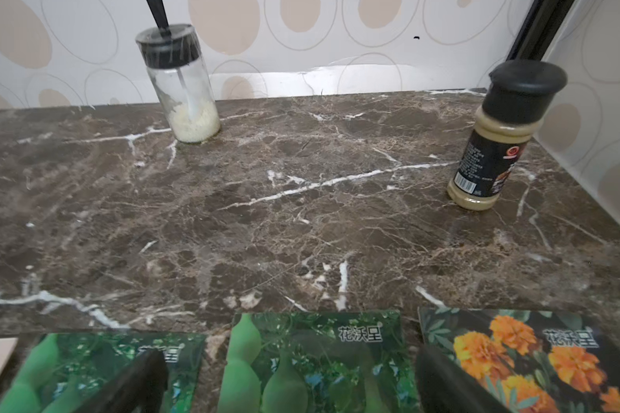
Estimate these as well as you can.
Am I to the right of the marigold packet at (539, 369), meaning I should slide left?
no

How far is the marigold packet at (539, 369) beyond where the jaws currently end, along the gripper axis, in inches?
1.5 in

